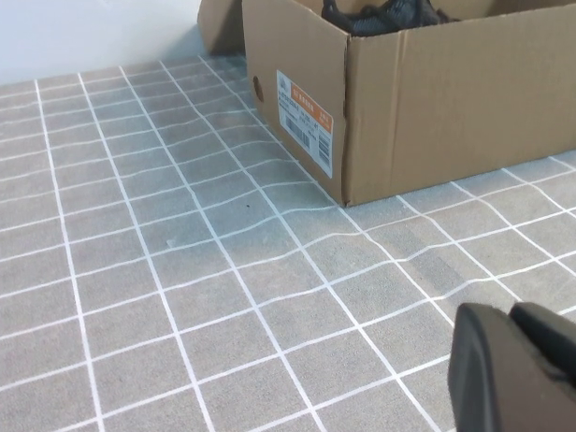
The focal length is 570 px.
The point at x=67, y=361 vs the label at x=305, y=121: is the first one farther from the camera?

nope

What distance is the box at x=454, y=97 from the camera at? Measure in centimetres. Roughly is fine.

39

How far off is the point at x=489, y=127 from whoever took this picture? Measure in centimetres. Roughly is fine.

42

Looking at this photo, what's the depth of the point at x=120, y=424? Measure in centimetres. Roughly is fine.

28

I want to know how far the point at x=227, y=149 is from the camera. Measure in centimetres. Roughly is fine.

51

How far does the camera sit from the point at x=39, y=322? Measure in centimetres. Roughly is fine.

34

